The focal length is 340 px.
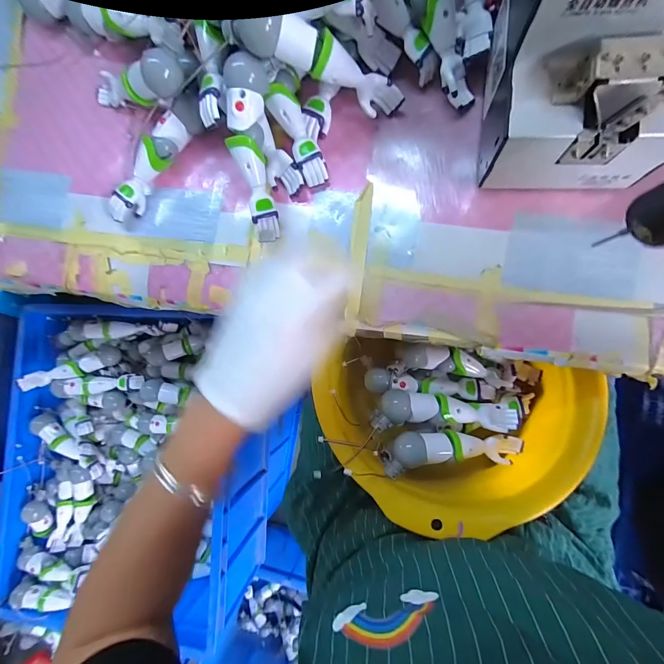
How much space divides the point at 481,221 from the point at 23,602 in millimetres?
873

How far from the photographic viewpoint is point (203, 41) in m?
0.301

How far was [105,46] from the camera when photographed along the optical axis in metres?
0.387

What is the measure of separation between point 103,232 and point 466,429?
1.545ft

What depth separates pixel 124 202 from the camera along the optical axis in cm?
36.0

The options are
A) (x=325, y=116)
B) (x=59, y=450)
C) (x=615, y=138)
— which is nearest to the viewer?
(x=615, y=138)

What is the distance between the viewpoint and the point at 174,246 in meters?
0.367

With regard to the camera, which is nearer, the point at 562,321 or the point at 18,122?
the point at 562,321

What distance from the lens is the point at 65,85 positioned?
399 millimetres

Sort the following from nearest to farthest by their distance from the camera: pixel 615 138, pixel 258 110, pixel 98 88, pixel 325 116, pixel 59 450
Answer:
pixel 615 138 → pixel 258 110 → pixel 325 116 → pixel 98 88 → pixel 59 450

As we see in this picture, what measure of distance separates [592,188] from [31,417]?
86.8cm

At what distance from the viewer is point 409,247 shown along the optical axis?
32.8cm

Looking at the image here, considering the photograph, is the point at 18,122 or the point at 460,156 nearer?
the point at 460,156

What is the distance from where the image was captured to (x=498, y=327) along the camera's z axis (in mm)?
310

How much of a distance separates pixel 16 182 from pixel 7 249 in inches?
3.30

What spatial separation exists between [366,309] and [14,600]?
2.468ft

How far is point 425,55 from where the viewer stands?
310mm

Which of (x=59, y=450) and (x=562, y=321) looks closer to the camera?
(x=562, y=321)

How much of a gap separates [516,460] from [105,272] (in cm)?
51.1

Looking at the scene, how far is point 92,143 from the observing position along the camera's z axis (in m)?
0.390

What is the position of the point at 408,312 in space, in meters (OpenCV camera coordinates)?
(0.074, -0.019, 0.324)

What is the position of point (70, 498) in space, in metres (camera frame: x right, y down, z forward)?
(-0.479, 0.304, 0.614)

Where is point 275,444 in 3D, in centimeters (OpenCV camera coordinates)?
(-13.0, 25.7, 76.7)
